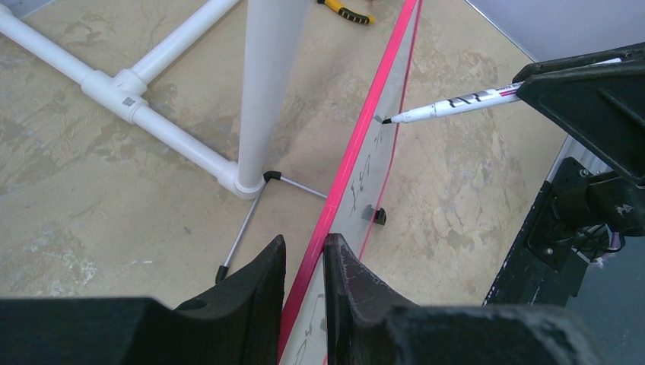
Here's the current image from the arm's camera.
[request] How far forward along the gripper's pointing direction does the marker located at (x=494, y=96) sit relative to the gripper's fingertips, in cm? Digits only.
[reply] 8.3
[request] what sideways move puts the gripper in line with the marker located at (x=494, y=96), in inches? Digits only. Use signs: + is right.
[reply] 4.1
